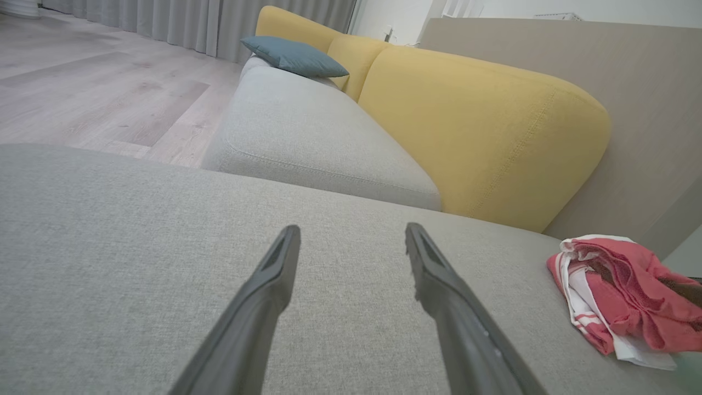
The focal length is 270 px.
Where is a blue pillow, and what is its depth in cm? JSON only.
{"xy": [293, 55], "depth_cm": 143.9}
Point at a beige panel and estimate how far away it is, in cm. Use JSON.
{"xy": [630, 66], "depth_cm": 64.7}
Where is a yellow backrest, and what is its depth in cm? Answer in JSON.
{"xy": [482, 126], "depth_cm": 66.6}
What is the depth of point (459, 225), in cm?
43.9
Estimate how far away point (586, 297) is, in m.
0.31
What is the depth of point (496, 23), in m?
1.10
